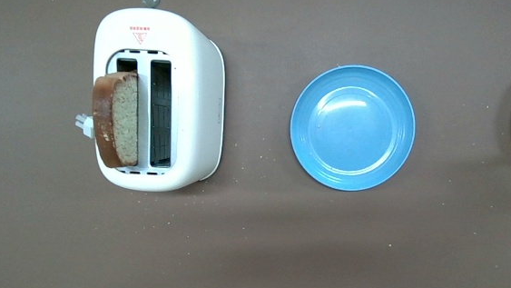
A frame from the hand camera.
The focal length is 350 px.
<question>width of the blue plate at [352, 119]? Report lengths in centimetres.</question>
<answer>19.7 cm</answer>
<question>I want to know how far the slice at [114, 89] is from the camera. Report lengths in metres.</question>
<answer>Close to 0.364 m.</answer>
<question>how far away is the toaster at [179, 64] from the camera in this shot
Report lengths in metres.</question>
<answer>0.421 m or so.</answer>
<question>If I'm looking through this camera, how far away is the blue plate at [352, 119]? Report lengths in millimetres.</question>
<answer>I'd say 576 mm.</answer>
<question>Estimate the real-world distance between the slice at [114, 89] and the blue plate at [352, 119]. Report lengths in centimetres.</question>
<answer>About 35.6 cm.</answer>
